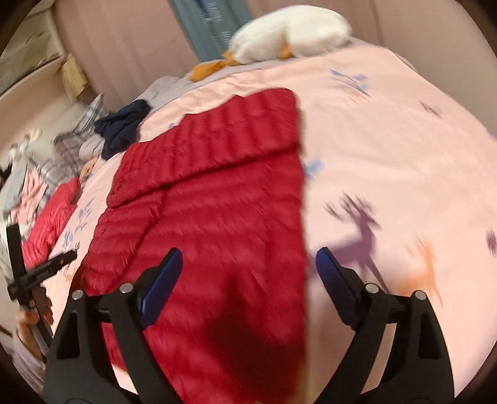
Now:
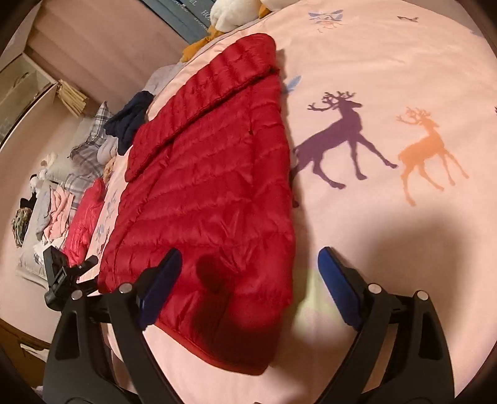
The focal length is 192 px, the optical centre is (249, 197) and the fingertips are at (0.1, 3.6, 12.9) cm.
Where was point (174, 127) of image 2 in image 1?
[174, 173]
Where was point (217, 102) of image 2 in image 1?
[228, 164]
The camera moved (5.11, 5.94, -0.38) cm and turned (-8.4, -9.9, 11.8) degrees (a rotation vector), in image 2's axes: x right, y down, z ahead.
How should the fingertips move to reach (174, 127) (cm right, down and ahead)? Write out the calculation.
Match in image 1: (174, 173)
Lens distortion: too large to triangulate
Depth ≈ 30.2 cm
Right of the camera ≈ -13.0 cm
Down from the camera ≈ -12.4 cm
Offset = (right, down, depth) − fingertips = (-13.0, -12.4, 30.2) − (0.1, 3.6, 12.9) = (-13.1, -16.0, 17.3) cm
Between the fingers? no
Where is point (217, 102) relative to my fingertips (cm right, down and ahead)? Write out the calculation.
Match in image 1: (228, 164)
Lens distortion: too large to triangulate
Depth ≈ 25.8 cm
Right of the camera ≈ -4.7 cm
Down from the camera ≈ -14.2 cm
Offset = (right, down, depth) − fingertips = (-4.7, -14.2, 25.8) − (0.1, 3.6, 12.9) = (-4.8, -17.8, 12.9) cm
Between the fingers? no
